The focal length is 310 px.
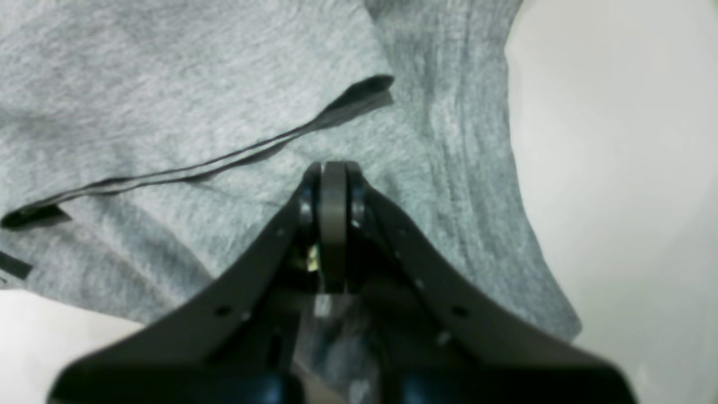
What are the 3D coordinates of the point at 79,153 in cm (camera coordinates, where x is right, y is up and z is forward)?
(-11.2, 2.0, 12.2)

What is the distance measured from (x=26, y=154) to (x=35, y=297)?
0.190 feet

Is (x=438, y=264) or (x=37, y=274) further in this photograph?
(x=37, y=274)

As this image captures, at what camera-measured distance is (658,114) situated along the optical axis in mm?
125

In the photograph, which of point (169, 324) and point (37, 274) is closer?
point (169, 324)

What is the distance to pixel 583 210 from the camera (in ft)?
0.407

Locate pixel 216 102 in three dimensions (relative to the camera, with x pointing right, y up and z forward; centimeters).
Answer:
(-6.0, 4.2, 12.9)

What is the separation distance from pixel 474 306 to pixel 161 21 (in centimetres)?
16.5

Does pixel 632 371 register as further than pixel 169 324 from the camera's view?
Yes

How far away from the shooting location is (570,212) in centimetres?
12.4

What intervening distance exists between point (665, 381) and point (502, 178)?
105 millimetres

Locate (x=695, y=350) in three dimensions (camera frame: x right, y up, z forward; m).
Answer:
(0.135, -0.060, 0.121)

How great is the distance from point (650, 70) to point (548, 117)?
48 millimetres

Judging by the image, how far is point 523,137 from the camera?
0.125 meters

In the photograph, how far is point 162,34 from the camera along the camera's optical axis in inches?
5.25

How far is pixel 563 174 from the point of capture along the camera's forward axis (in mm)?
125

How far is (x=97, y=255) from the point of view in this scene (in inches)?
4.73

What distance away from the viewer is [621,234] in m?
0.123

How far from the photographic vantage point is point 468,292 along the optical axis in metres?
0.064

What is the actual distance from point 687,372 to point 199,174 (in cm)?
21.3
